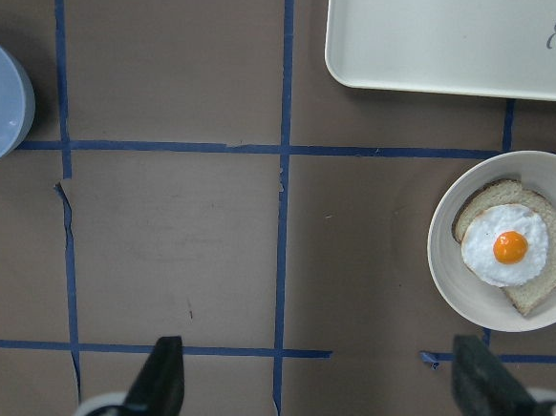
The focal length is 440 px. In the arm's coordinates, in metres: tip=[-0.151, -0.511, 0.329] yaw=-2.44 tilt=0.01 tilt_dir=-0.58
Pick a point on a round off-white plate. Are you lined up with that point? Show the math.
Round off-white plate: pixel (545, 173)
Going straight down, the gripper lands at: (294, 209)
Error right in the image ~ 0.269 m
Error up in the image ~ 0.037 m
Image right, in the arm's axes = (cos(yaw), sin(yaw)) = (cos(-2.44), sin(-2.44)) = (-0.764, -0.645)
Image up, in the arm's axes = (-sin(yaw), cos(yaw)) = (0.645, -0.764)
Move = error right * image right + error up * image up = 0.269 * (-0.764, -0.645) + 0.037 * (0.645, -0.764) = (-0.182, -0.202) m
Goal = tip + move = (-0.151, -0.511) + (-0.182, -0.202) = (-0.333, -0.713) m
Length of the move = sqrt((-0.182)**2 + (-0.202)**2) = 0.272 m
Lined up (within 0.02 m)? 0.272 >= 0.02, so no
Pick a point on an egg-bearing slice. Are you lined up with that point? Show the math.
Egg-bearing slice: pixel (504, 243)
Going straight down, the gripper lands at: (294, 209)
Error right in the image ~ 0.220 m
Error up in the image ~ -0.035 m
Image right, in the arm's axes = (cos(yaw), sin(yaw)) = (cos(-2.44), sin(-2.44)) = (-0.764, -0.645)
Image up, in the arm's axes = (-sin(yaw), cos(yaw)) = (0.645, -0.764)
Move = error right * image right + error up * image up = 0.220 * (-0.764, -0.645) + (-0.035) * (0.645, -0.764) = (-0.191, -0.115) m
Goal = tip + move = (-0.151, -0.511) + (-0.191, -0.115) = (-0.342, -0.626) m
Length of the move = sqrt((-0.191)**2 + (-0.115)**2) = 0.223 m
Lined up (within 0.02 m)? 0.223 >= 0.02, so no
